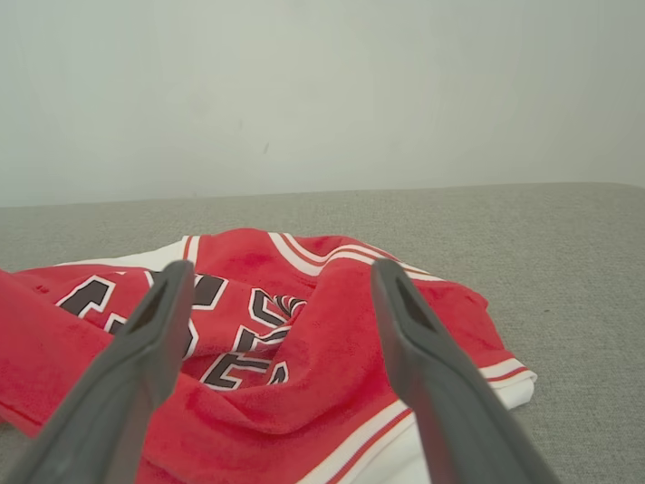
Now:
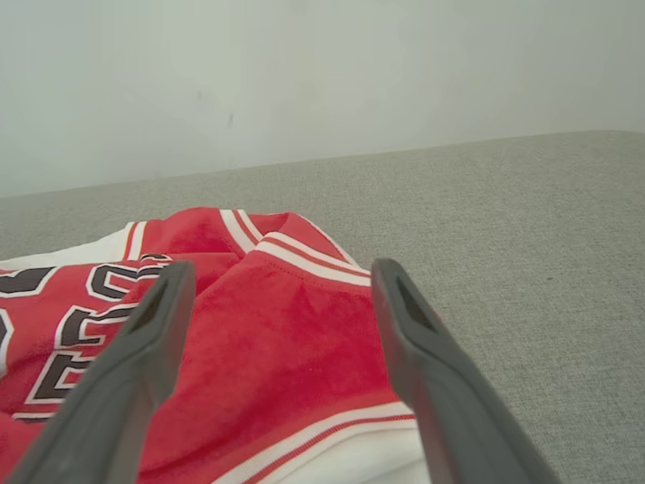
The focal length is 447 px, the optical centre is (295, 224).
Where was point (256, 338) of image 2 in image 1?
[304, 339]
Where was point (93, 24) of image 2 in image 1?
[152, 55]
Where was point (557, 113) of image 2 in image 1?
[567, 163]
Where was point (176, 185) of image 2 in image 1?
[220, 205]
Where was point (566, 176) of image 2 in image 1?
[569, 223]
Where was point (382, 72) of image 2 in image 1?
[408, 115]
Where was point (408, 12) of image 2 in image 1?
[435, 64]
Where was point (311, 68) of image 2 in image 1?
[343, 107]
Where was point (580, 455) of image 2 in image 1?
[561, 452]
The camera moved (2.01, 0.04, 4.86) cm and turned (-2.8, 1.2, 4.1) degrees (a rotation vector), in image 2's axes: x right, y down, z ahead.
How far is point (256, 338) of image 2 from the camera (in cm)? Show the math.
Match in image 1: (304, 339)
Lens distortion: small
Without the rotation = (304, 339) rotated by (2.8, -1.2, -4.1) degrees = (302, 315)
Parallax in x = 302 - 256 = 46 px
Pixels from centre = 302 - 295 = 7 px
Depth = (focal length * move right - pixels from centre * move ahead) / parallax = (447 * 2.01 - 7 * 4.86) / 46 = (898.47 - 34.02) / 46 = 864.45 / 46 = 18.8 cm
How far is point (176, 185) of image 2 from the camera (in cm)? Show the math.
Match in image 1: (220, 205)
Lens distortion: small
Without the rotation = (220, 205) rotated by (2.8, -1.2, -4.1) degrees = (208, 189)
Parallax in x = 208 - 176 = 32 px
Pixels from centre = 208 - 295 = -87 px
Depth = (focal length * move right - pixels from centre * move ahead) / parallax = (447 * 2.01 - (-87) * 4.86) / 32 = (898.47 - (-422.82)) / 32 = 1321.29 / 32 = 41.3 cm
